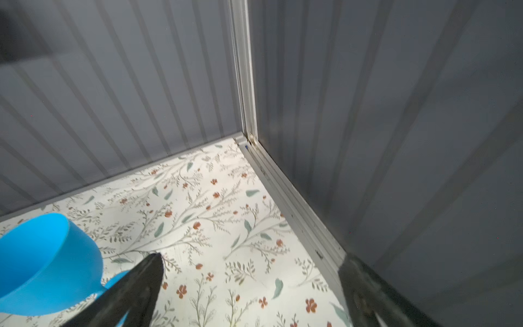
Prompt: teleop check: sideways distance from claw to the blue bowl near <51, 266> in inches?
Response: left by 7

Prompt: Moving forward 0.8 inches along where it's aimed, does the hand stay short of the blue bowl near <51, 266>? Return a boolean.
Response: True

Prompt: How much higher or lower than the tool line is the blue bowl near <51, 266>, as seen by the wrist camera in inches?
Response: down by 3

